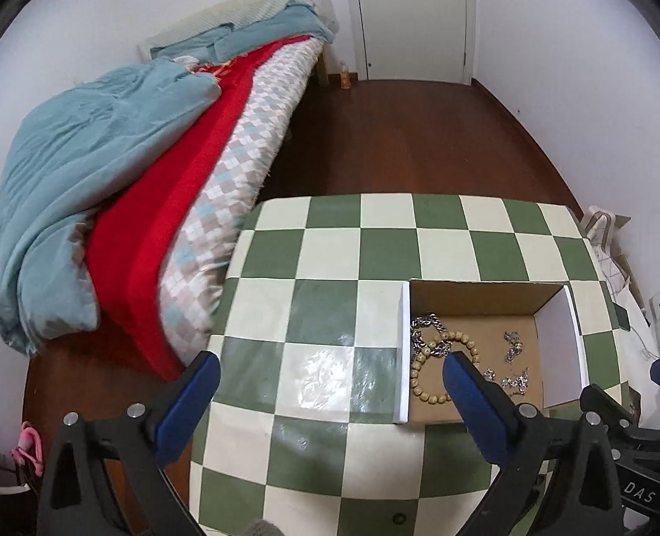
<question>Please tell me whether the red cover at pixel (x=186, y=186) or the bed at pixel (x=221, y=159) is farther from the camera. Answer in JSON.</question>
<answer>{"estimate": "bed"}</answer>
<question>Depth check: which is nearer the camera, pixel (x=166, y=358) or pixel (x=498, y=107)? Answer in JSON.</question>
<answer>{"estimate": "pixel (x=166, y=358)"}</answer>
<question>i need the depth for pixel (x=549, y=224)
I need it in inches. Answer in JSON.</question>
<answer>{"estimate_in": 12.6}</answer>
<question>Seen from the camera, which is farther off, pixel (x=409, y=220) or pixel (x=337, y=503)? Answer in JSON.</question>
<answer>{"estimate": "pixel (x=409, y=220)"}</answer>
<question>Would pixel (x=422, y=444) be more than 6 in from the camera in this shot? Answer in JSON.</question>
<answer>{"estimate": true}</answer>
<question>Tell me the distance from the viewpoint to pixel (x=336, y=343). I need it in inches. Answer in JSON.</question>
<answer>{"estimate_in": 10.9}</answer>
<question>Please give distance of the bed at pixel (x=221, y=159) from the red cover at pixel (x=186, y=186). I need it in inches. Answer in JSON.</question>
<answer>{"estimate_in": 4.2}</answer>
